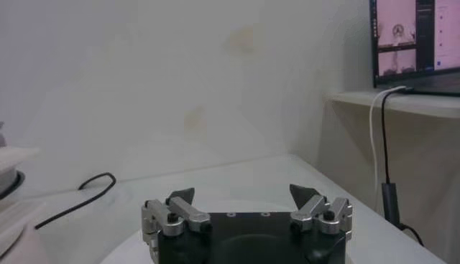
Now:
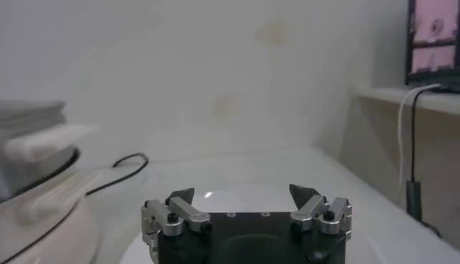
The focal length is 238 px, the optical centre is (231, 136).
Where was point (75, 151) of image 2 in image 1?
[18, 175]
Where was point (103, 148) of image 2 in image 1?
[67, 168]
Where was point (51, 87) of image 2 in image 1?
[2, 105]
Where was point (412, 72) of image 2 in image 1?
[379, 75]
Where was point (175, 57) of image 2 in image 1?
[141, 68]
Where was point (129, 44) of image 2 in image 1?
[91, 57]
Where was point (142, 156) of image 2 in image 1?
[110, 176]
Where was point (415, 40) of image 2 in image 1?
[379, 44]
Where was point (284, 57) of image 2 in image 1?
[255, 64]
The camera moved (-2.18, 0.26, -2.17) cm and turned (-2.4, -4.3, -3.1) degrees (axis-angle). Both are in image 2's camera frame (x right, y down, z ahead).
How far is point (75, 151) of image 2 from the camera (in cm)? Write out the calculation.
In image 1: (18, 175)
Lens distortion: small
Without the rotation = (18, 175) rotated by (2.4, 4.3, 3.1) degrees = (48, 152)
Parallax in x = 48 − 75 = -27 px
Pixels from centre = 48 − 231 = -183 px
Depth = (focal length × move right − pixels from centre × move ahead) / parallax = (238 × (-2.18) − (-183) × (-2.17)) / (-27) = (-518.84 − 397.11) / (-27) = -915.95 / (-27) = 33.9 cm
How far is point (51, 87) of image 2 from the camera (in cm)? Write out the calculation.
In image 1: (2, 105)
Lens distortion: small
Without the rotation = (2, 105) rotated by (2.4, 4.3, 3.1) degrees = (35, 86)
Parallax in x = 35 − 51 = -16 px
Pixels from centre = 35 − 231 = -196 px
Depth = (focal length × move right − pixels from centre × move ahead) / parallax = (238 × (-2.18) − (-196) × (-2.17)) / (-16) = (-518.84 − 425.32) / (-16) = -944.16 / (-16) = 59.0 cm
